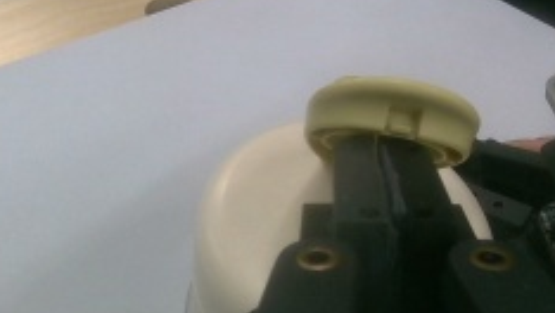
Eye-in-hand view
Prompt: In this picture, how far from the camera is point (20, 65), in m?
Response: The depth is 0.339 m.

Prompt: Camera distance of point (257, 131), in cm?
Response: Its depth is about 32.3 cm.

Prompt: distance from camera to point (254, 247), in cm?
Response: Estimated at 12.7 cm.

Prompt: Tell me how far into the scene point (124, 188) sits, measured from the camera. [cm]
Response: Close to 28.2 cm.

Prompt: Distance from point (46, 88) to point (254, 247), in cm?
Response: roughly 24.9 cm

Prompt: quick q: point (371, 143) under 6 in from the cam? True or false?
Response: True

